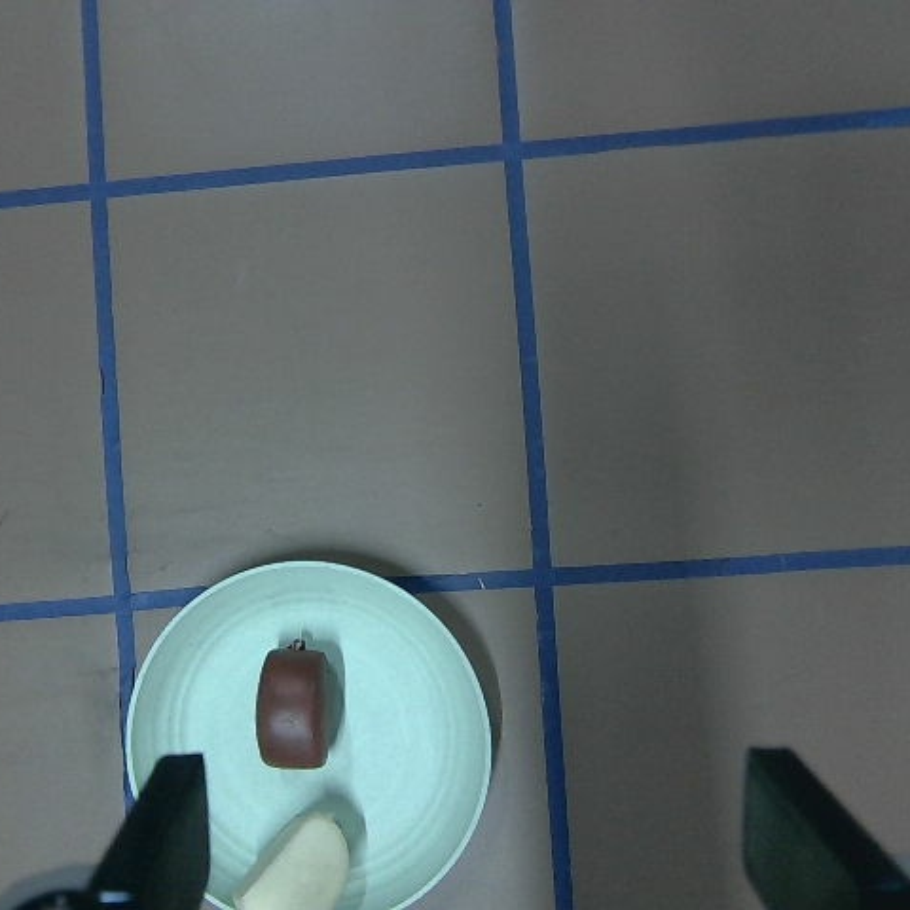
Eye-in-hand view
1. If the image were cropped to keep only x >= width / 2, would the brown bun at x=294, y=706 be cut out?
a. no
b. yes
b
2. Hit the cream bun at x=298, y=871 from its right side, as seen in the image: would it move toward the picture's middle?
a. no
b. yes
a
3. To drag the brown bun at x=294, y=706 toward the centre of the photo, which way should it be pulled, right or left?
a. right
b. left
a
